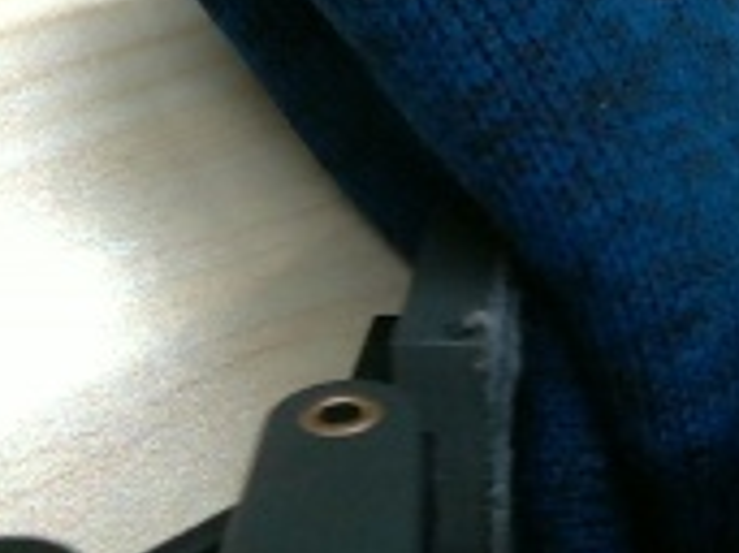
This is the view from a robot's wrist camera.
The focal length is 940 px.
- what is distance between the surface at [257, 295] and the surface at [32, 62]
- 3.9 centimetres
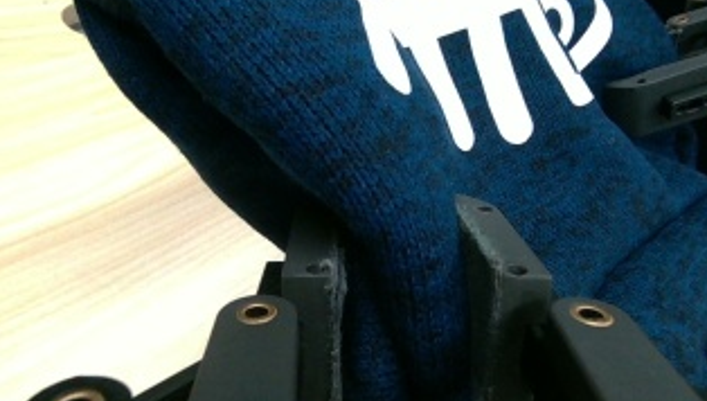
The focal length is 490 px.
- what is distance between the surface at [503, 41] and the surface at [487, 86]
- 1.6 centimetres
